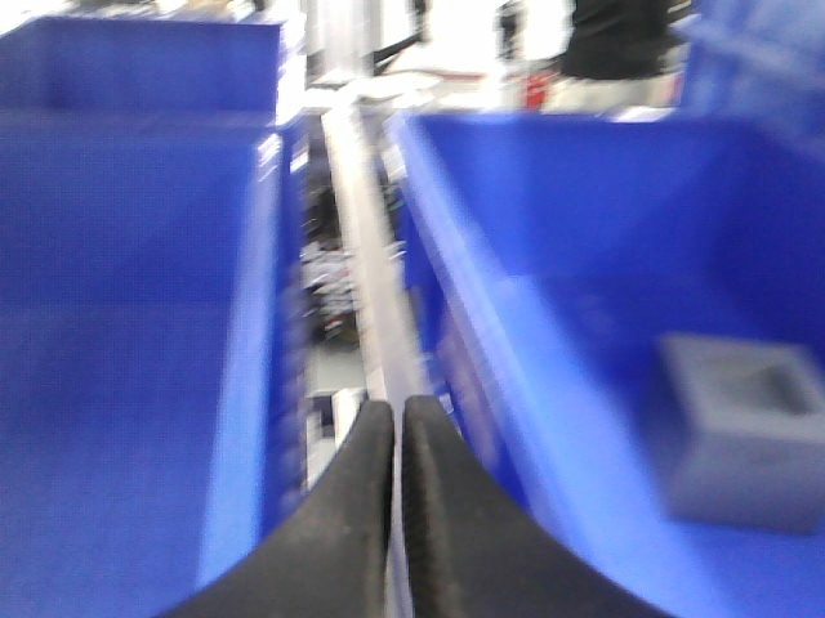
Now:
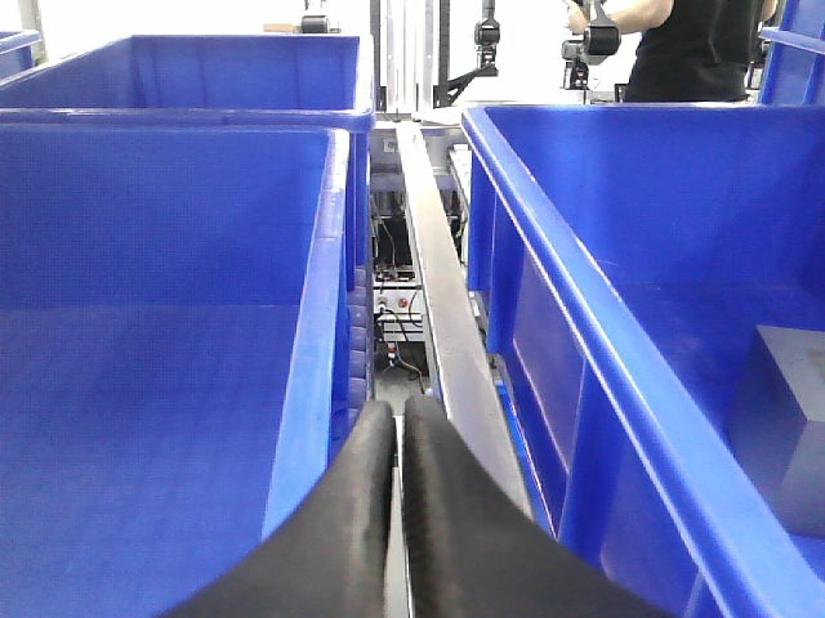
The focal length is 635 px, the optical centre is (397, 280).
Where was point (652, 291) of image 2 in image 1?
[572, 286]
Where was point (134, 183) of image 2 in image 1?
[62, 187]
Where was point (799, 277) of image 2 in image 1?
[703, 272]
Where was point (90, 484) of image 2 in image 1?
[30, 498]
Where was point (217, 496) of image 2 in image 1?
[157, 506]
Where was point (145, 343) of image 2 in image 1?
[78, 347]
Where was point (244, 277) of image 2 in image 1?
[179, 278]
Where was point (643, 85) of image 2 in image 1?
[575, 61]
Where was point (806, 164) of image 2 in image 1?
[711, 170]
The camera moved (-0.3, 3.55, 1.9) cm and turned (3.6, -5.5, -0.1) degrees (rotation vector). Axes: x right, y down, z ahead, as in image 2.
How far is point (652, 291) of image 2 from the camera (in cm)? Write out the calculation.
Same point in image 1: (572, 286)
Lens distortion: small
With the camera's turn undone = (572, 286) rotated by (-3.6, 5.5, 0.1) degrees = (640, 327)
Disparity in y = 327 − 291 = 36 px
Pixels from centre = 327 − 280 = 47 px
Depth = (focal length × move down − pixels from centre × move ahead) / disparity = (635 × 3.55 − 47 × 1.9) / 36 = (2254.25 − 89.3) / 36 = 2164.95 / 36 = 60.1 cm
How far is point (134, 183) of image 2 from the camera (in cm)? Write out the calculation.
Same point in image 1: (62, 187)
Lens distortion: small
With the camera's turn undone = (62, 187) rotated by (-3.6, 5.5, 0.1) degrees = (139, 230)
Disparity in y = 230 − 183 = 47 px
Pixels from centre = 230 − 280 = -50 px
Depth = (focal length × move down − pixels from centre × move ahead) / disparity = (635 × 3.55 − (-50) × 1.9) / 47 = (2254.25 − (-95)) / 47 = 2349.25 / 47 = 50.0 cm
